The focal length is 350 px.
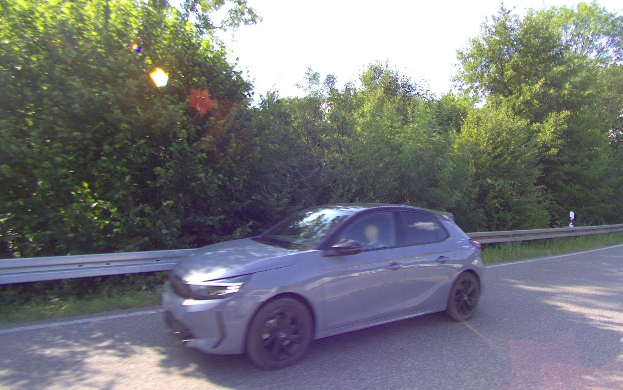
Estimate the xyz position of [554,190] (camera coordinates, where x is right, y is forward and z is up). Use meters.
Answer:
(13.09, 18.34, 0.25)

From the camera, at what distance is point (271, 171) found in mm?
7798

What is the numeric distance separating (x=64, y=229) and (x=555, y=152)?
70.2 feet

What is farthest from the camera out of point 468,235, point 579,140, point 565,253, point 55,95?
point 579,140

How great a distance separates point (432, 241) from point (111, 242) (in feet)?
17.2

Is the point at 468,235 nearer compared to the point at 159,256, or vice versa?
the point at 468,235

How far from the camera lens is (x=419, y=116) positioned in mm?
9804

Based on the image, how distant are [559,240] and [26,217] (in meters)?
15.1

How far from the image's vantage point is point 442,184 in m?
10.3

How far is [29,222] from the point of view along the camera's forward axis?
583cm

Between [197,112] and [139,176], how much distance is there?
2595mm

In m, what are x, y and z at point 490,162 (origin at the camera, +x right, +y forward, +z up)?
(6.72, 12.88, 1.17)

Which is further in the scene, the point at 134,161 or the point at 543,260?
the point at 543,260

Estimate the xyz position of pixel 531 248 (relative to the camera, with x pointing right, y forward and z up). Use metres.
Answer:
(6.61, 10.27, -1.54)

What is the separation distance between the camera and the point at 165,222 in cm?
641

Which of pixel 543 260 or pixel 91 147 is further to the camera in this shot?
pixel 543 260

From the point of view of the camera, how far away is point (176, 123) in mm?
6528

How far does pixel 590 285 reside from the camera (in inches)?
238

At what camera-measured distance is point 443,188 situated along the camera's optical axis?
10.6m

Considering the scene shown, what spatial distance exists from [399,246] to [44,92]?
18.7 ft

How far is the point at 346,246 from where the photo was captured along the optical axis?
362 centimetres

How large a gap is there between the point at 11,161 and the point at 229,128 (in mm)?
3470

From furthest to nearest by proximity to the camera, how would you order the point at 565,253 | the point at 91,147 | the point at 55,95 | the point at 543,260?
the point at 565,253, the point at 543,260, the point at 91,147, the point at 55,95
